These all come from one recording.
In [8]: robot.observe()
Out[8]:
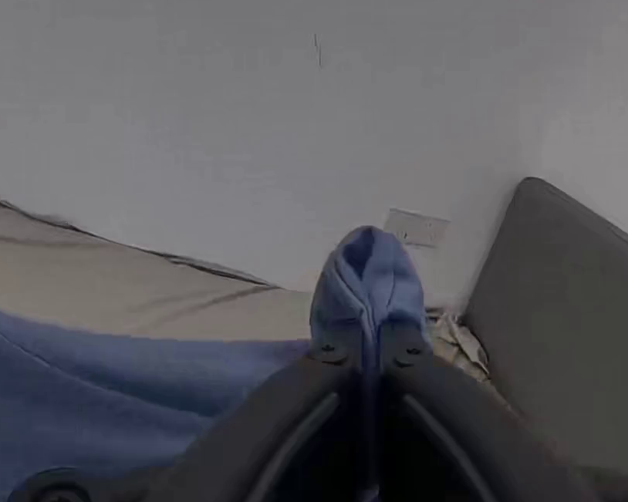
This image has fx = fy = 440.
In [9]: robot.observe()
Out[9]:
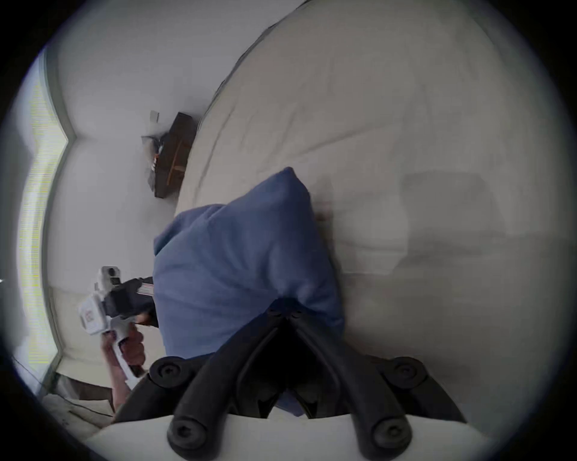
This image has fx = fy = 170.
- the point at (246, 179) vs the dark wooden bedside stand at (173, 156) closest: The point at (246, 179).
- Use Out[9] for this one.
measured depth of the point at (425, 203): 6.1 cm.
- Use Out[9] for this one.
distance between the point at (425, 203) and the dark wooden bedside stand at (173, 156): 157.8 cm.
